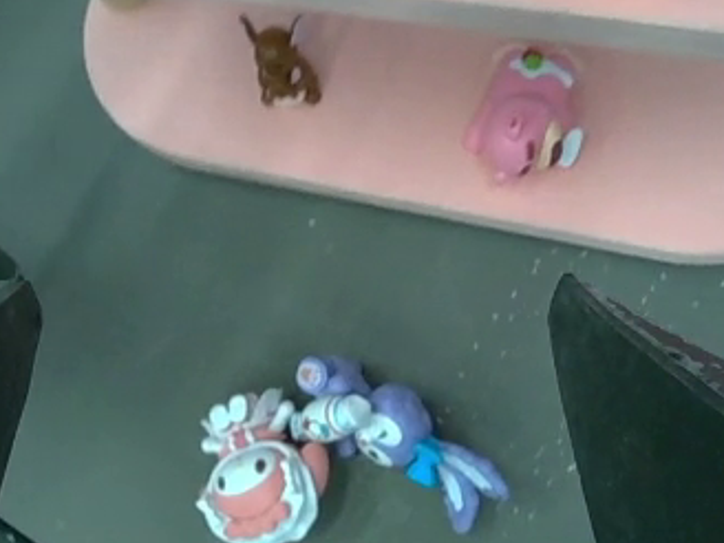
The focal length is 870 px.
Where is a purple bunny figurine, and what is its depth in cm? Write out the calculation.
Pixel: (396, 440)
Edges: (373, 409), (479, 506)
Apparent span = √((479 − 373)² + (506 − 409)²) = 144 px
Physical span ≈ 5.8 cm
Distance = focal length × physical span / apparent span = 870 × 5.8 / 144 = 35.0 cm
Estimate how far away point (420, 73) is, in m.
0.41
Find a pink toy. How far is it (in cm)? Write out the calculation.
Pixel: (259, 504)
Edges: (215, 467), (327, 476)
Apparent span = √((327 − 215)² + (476 − 467)²) = 112 px
Physical span ≈ 4.7 cm
Distance = focal length × physical span / apparent span = 870 × 4.7 / 112 = 36.5 cm
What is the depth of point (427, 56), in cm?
40.8
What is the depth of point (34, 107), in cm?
49.2
